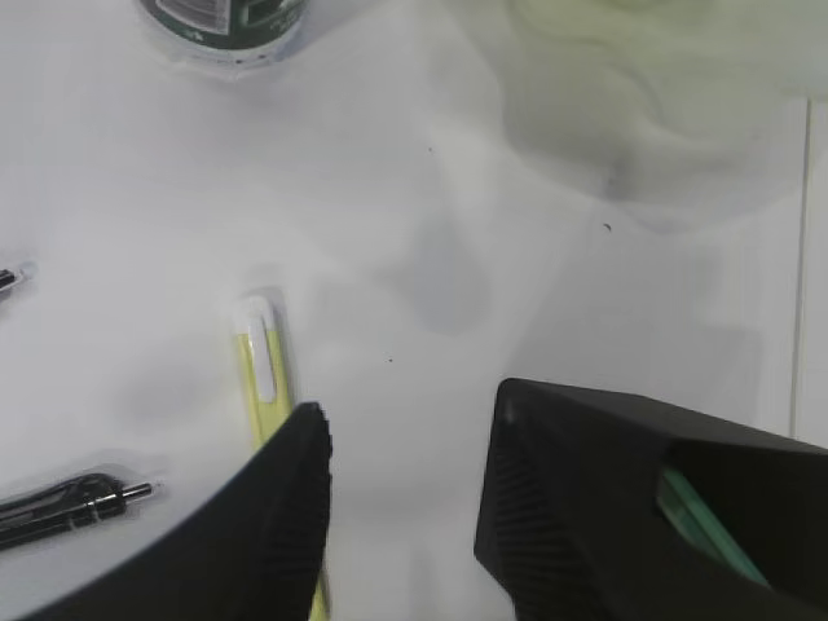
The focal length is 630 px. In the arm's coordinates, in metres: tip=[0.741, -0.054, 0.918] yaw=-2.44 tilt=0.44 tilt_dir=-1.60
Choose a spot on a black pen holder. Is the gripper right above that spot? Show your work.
Black pen holder: at (621, 506)
Going straight down, the gripper lands at: (304, 322)
Offset right in the picture ≈ 0.013 m
Offset up in the picture ≈ 0.001 m
Picture right, in the arm's axes = (cos(yaw), sin(yaw)) = (cos(-2.44), sin(-2.44)) = (-0.764, -0.645)
Picture up, in the arm's axes = (-sin(yaw), cos(yaw)) = (0.645, -0.764)
Move = offset right * picture right + offset up * picture up = 0.013 * (-0.764, -0.645) + 0.001 * (0.645, -0.764) = (-0.009, -0.009) m
New position = tip + move = (0.741, -0.054) + (-0.009, -0.009) = (0.732, -0.063) m
Length of the move = sqrt((-0.009)^2 + (-0.009)^2) = 0.013 m
Lined up (within 0.02 m)? 0.013 < 0.02, so yes
